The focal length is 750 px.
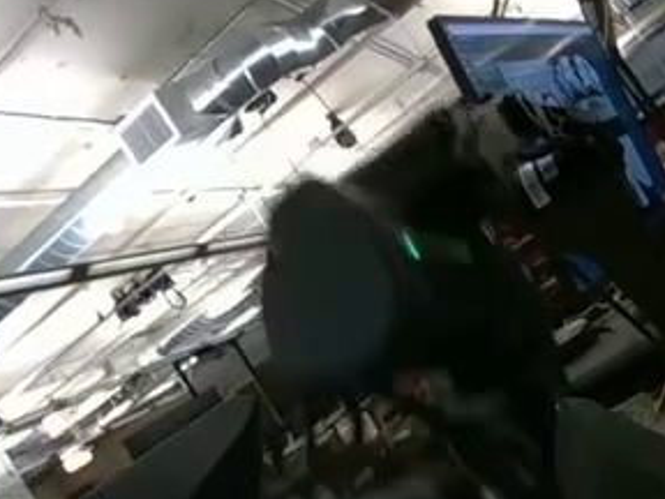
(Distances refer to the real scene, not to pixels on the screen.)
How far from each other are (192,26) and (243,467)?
12.476 feet

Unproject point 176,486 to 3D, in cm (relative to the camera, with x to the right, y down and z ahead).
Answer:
(-1.6, 2.4, 7.4)

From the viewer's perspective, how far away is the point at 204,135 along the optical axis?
3.915 m

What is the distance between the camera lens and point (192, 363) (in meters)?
5.228

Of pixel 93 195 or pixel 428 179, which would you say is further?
pixel 93 195

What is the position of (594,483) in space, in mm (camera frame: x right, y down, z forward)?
(33, 29, 90)

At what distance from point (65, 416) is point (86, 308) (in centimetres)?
74.4

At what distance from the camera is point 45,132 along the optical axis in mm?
3623

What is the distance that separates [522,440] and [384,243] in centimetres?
8.9

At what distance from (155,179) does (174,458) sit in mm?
4199

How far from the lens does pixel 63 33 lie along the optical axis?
3.118 m

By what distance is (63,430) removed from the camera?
195.27 inches

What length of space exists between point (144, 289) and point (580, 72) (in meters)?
4.310

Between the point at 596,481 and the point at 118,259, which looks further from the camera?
the point at 118,259

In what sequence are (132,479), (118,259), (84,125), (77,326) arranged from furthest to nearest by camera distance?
(77,326) > (118,259) > (84,125) > (132,479)

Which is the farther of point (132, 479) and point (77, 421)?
point (77, 421)

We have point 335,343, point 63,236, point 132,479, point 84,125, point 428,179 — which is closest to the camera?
point 132,479

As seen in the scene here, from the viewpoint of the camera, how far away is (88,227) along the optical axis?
417.7 cm

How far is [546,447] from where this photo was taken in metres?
0.267

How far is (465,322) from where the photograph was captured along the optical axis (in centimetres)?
26.4

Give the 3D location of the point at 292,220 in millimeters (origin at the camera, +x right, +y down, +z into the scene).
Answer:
(-14, -10, 263)

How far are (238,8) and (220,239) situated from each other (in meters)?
1.876

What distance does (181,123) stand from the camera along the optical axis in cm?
386.9
